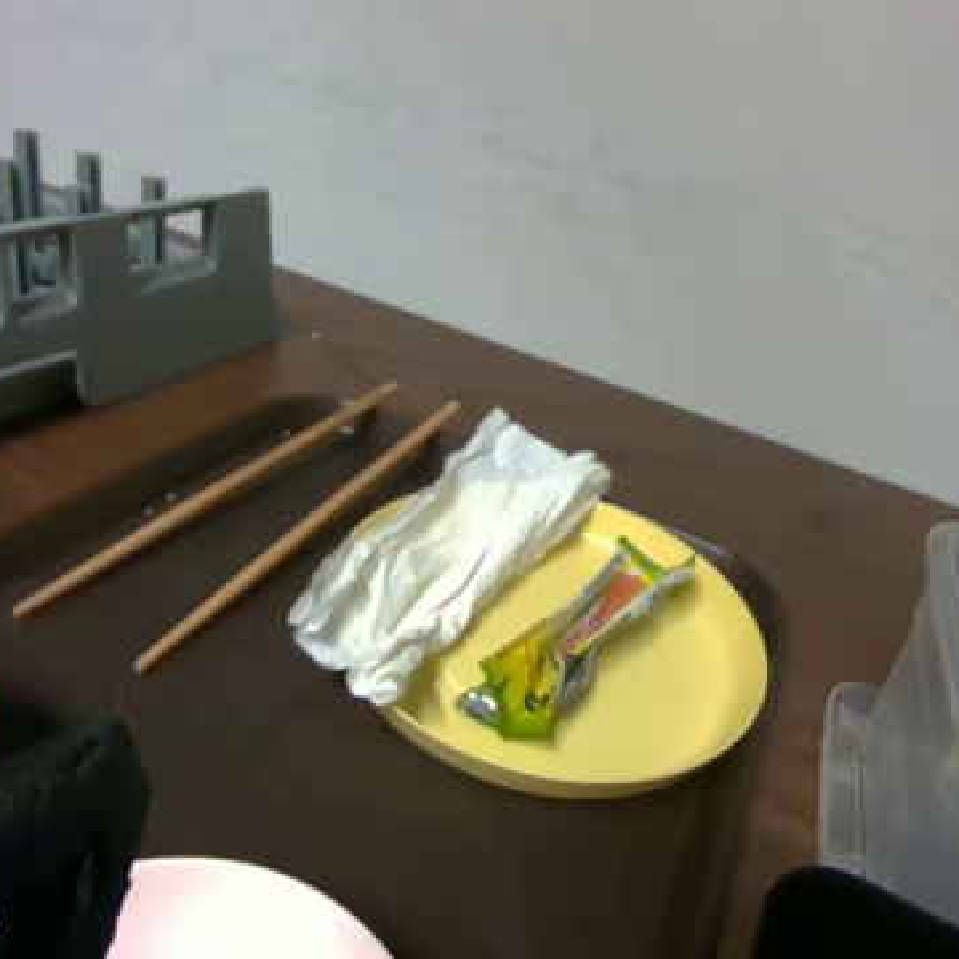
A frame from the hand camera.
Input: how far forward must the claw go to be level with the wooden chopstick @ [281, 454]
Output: ~32.3 cm
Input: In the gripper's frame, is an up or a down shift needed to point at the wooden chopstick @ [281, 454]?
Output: Down
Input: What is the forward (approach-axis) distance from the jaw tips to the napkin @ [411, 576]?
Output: ~23.4 cm
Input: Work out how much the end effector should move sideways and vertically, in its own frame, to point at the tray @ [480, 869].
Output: Left 2.6 cm; down 15.4 cm
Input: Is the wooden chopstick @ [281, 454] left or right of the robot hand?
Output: Left
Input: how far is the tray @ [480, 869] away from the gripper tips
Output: ~19.9 cm
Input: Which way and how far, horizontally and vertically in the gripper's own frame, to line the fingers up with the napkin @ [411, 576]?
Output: Left 6.2 cm; down 11.4 cm
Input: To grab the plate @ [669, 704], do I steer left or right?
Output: Right
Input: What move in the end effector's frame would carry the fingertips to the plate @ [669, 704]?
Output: Right 4.3 cm; down 15.8 cm; forward 20.8 cm
